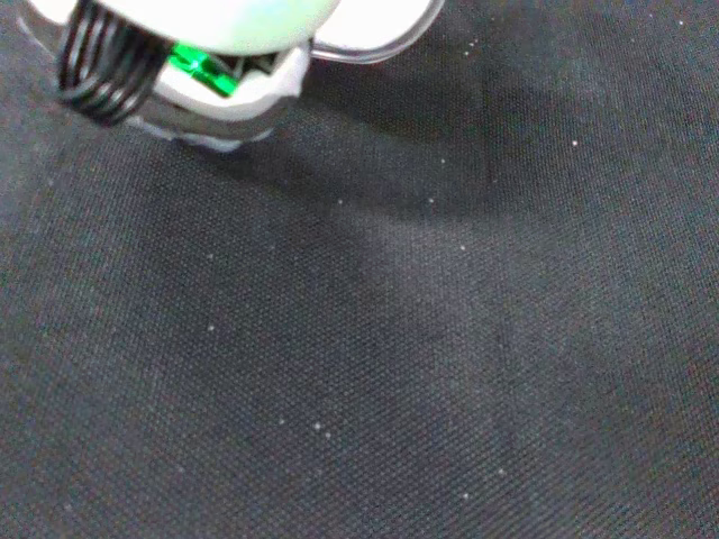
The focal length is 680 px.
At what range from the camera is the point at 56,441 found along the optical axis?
89mm

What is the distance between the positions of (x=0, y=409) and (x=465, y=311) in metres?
0.067

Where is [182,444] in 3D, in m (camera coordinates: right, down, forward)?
(-0.024, 0.023, 0.090)

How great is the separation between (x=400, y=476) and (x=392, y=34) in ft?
0.271

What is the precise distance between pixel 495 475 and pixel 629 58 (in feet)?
0.346

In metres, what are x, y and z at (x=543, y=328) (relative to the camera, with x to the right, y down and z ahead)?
(0.028, 0.009, 0.108)

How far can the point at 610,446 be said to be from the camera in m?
0.098

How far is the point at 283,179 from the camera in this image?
0.121 metres

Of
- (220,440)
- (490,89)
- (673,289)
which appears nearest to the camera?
(220,440)

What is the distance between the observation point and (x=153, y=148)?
0.398 feet

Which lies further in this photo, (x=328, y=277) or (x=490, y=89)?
(x=490, y=89)

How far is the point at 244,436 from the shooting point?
0.302ft

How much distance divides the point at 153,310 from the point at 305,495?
0.036m

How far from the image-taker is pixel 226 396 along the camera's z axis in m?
0.095

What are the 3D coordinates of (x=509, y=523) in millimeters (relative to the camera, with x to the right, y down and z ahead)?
(19, 33, 89)

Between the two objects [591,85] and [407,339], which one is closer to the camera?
[407,339]

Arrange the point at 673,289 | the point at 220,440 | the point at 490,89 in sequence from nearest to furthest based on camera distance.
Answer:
1. the point at 220,440
2. the point at 673,289
3. the point at 490,89

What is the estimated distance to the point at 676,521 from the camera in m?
0.092

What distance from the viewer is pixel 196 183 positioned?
4.63 inches

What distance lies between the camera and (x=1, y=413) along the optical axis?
90mm

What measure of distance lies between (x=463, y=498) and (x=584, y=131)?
0.081 m

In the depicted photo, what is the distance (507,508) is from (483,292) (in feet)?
0.113

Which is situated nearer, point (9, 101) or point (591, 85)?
point (9, 101)
